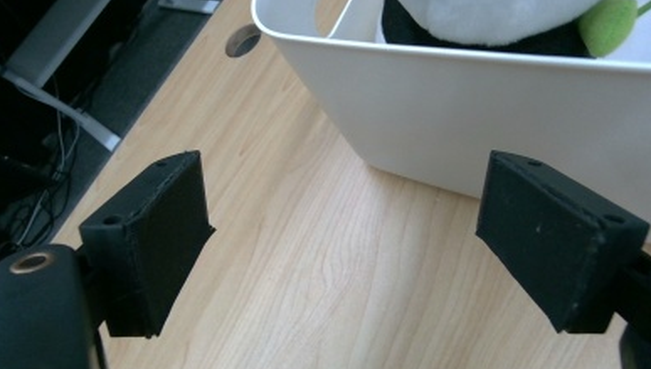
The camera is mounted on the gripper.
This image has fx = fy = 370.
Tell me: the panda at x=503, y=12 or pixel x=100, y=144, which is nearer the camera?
the panda at x=503, y=12

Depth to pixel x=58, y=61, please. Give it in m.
1.510 m

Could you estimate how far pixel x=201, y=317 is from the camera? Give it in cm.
28.5 cm

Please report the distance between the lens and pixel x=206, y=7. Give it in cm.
164.0 cm

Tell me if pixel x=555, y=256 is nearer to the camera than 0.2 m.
yes

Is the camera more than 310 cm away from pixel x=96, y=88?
no

